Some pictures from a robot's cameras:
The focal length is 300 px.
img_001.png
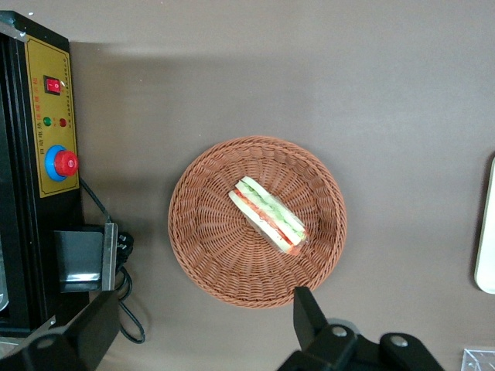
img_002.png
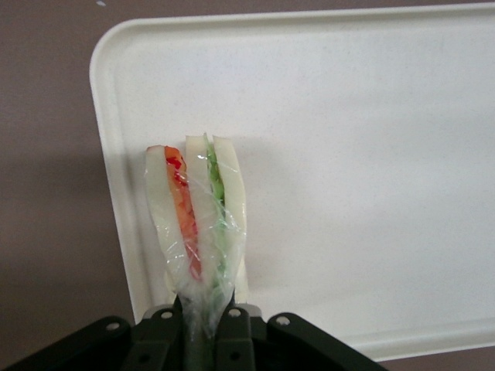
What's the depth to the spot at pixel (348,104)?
Maybe 212 millimetres.
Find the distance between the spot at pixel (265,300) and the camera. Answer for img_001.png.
518 millimetres.
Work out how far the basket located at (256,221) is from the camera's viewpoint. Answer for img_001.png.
Estimated at 453 millimetres.
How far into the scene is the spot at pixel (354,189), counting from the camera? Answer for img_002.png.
Roughly 227 millimetres.
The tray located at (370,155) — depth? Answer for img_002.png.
Roughly 222 millimetres from the viewpoint.
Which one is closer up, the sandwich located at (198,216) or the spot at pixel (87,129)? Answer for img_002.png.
Going with the sandwich located at (198,216).
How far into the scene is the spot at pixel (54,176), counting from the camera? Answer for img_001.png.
Looks like 466 millimetres.
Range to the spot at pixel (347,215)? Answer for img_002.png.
231 millimetres from the camera.
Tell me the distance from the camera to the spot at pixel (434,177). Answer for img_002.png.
I'd estimate 232 millimetres.
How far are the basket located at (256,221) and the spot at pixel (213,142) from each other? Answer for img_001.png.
Close to 168 millimetres.
